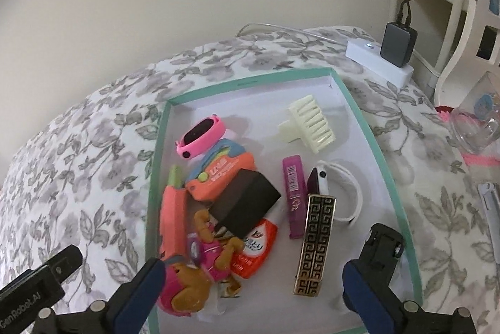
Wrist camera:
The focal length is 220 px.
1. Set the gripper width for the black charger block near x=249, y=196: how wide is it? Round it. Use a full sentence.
A gripper closing on the black charger block near x=249, y=196 needs an opening of about 5 cm.
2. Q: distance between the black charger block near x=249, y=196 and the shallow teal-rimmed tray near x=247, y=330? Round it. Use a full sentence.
Between the black charger block near x=249, y=196 and the shallow teal-rimmed tray near x=247, y=330, the distance is 12 cm.
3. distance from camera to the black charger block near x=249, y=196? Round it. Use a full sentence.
The range from the camera to the black charger block near x=249, y=196 is 17 cm.
